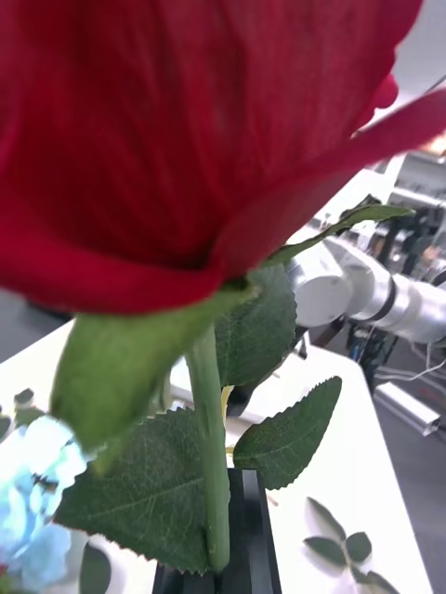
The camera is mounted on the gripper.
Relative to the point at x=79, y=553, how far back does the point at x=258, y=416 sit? approximately 25.8 cm
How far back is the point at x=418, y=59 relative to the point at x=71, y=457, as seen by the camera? approximately 386.4 cm
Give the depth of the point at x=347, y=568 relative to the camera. approximately 46.0 cm
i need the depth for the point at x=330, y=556 approximately 46.7 cm
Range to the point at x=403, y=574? approximately 47.5 cm
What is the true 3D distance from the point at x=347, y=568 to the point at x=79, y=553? approximately 32.9 cm
